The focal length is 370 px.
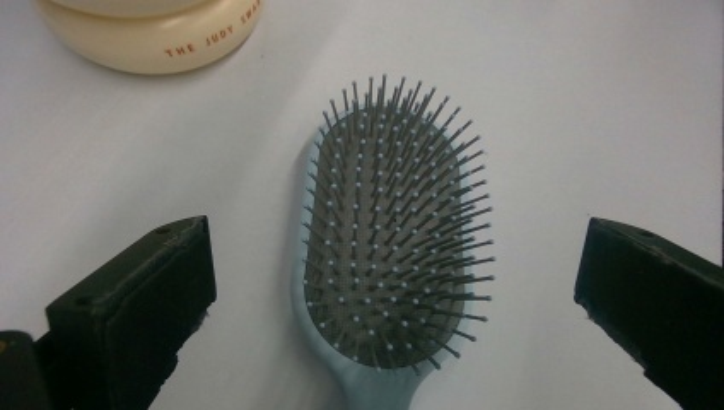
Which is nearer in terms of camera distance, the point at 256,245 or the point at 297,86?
the point at 256,245

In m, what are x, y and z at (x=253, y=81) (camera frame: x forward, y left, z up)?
(0.186, 0.054, 0.062)

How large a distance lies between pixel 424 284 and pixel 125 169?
135 millimetres

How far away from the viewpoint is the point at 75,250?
5.72 inches

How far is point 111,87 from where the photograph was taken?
174 mm

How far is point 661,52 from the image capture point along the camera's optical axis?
235mm

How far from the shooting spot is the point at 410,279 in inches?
5.24

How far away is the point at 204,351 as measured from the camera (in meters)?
0.138

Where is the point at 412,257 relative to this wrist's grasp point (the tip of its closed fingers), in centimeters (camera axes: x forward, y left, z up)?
(2.4, -0.8, -1.3)

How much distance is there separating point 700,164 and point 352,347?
0.221 meters

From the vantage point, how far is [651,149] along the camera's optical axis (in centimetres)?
20.5

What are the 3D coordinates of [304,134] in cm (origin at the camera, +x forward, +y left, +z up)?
(17.8, 2.7, 3.4)

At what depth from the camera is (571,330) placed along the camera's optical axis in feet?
0.524

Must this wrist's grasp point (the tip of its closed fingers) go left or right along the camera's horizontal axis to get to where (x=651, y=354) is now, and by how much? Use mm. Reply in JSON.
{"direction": "right", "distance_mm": 45}

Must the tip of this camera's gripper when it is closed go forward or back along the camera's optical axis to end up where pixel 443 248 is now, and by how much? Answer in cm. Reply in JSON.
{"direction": "forward", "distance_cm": 2.7}

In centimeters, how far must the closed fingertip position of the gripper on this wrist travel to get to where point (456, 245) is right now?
4.0

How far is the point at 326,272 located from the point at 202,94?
0.112 metres

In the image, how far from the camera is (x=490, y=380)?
14.8 centimetres

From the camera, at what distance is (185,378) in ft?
0.439

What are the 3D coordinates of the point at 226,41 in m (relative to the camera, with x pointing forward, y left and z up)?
(0.170, 0.062, 0.075)

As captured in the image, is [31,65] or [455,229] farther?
[31,65]

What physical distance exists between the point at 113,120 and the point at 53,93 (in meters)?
0.031

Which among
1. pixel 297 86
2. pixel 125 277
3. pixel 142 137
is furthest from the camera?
pixel 297 86

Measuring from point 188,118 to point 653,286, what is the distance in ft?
0.590

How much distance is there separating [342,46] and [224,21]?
0.064 meters

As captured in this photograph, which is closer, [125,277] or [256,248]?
[125,277]

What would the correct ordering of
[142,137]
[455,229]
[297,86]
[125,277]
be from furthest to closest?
[297,86], [142,137], [455,229], [125,277]
